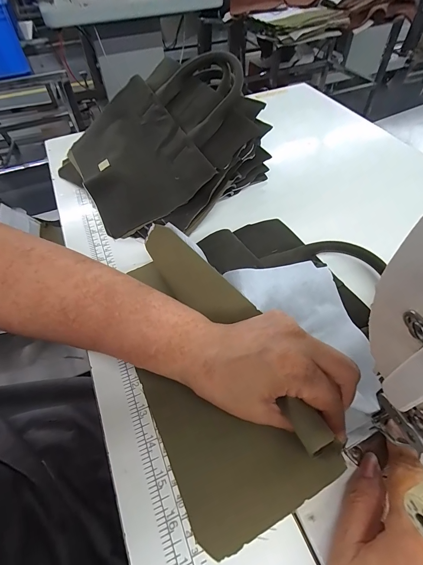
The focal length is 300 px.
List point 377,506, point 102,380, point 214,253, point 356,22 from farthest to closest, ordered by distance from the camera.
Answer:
point 356,22, point 214,253, point 102,380, point 377,506

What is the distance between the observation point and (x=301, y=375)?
18.7 centimetres

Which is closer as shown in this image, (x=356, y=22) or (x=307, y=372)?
(x=307, y=372)

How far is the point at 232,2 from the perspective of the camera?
5.068ft

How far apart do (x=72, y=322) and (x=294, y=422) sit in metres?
0.18

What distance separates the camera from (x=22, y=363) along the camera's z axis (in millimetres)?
557

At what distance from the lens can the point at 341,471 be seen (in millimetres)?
211

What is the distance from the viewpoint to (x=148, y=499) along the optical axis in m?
0.21

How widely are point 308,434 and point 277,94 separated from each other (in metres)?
0.64

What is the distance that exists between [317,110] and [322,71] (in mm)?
2206

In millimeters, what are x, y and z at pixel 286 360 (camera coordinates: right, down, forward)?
(47, 49, 188)

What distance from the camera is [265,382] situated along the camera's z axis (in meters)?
0.20

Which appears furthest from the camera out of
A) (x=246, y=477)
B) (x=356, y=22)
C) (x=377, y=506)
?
(x=356, y=22)

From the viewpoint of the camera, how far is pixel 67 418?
0.40 meters

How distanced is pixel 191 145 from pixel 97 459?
41.9cm

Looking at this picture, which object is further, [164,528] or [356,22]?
[356,22]

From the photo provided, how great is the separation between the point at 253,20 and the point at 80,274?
5.910ft

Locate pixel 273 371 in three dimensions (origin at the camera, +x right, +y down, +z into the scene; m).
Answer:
(0.039, 0.056, 0.190)

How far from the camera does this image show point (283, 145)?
1.554ft

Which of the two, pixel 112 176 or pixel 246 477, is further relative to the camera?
pixel 112 176

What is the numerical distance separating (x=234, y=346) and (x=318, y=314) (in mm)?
107

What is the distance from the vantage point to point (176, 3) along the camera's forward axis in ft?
4.48

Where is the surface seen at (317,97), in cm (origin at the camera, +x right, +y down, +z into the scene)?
(20.6, -36.1, 58.9)
